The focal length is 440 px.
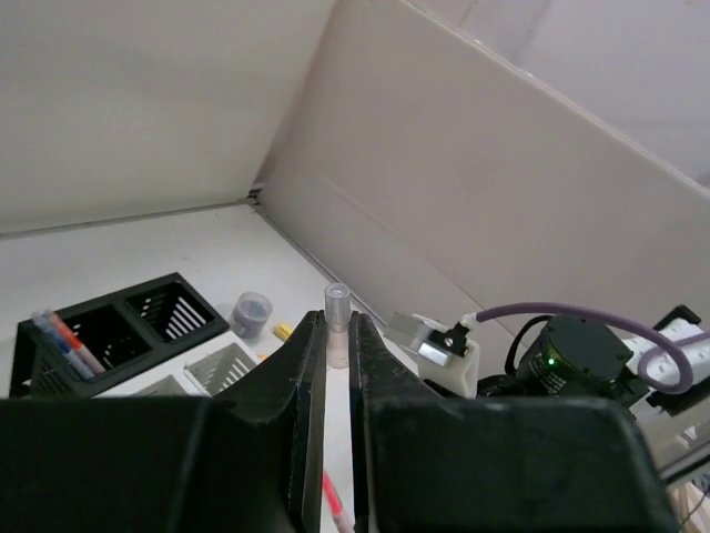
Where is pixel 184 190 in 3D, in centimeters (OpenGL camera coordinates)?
(-35.1, 16.7, -87.7)

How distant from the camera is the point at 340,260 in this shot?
40.74 inches

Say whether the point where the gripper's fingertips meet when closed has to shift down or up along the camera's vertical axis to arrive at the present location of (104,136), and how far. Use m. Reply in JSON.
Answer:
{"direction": "up", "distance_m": 0.228}

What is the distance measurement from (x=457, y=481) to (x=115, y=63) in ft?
2.413

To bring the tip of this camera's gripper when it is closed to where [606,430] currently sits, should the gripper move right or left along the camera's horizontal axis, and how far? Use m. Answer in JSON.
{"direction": "right", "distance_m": 0.025}

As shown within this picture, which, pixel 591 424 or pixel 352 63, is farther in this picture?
pixel 352 63

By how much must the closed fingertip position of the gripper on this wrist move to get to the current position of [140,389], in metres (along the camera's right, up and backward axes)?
(-0.209, -0.098, -0.275)

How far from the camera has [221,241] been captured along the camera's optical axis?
2.885 ft

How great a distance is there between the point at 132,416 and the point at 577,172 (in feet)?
2.694

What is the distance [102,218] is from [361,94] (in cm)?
55.3

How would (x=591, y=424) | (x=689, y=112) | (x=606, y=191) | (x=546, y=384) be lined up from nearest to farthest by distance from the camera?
1. (x=591, y=424)
2. (x=546, y=384)
3. (x=606, y=191)
4. (x=689, y=112)

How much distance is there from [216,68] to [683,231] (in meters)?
0.804

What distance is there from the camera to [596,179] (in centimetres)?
72.1

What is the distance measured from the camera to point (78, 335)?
469 millimetres

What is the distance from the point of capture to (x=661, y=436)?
2.449 ft

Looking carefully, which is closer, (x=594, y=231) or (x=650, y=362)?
(x=650, y=362)

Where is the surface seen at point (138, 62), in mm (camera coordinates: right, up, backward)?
(-319, 304, -623)

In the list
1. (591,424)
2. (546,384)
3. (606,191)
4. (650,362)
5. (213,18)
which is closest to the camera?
(591,424)

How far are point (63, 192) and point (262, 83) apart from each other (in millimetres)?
398

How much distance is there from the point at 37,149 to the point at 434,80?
0.658 meters

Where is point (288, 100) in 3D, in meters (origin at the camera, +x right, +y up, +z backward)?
(-0.148, 0.368, -0.924)

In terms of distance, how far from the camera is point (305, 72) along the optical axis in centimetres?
90.3

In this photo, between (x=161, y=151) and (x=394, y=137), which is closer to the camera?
(x=161, y=151)

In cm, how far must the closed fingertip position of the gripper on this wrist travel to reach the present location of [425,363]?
19.2

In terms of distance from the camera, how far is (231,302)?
764mm

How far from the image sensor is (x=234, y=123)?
85.4cm

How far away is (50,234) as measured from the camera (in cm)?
67.3
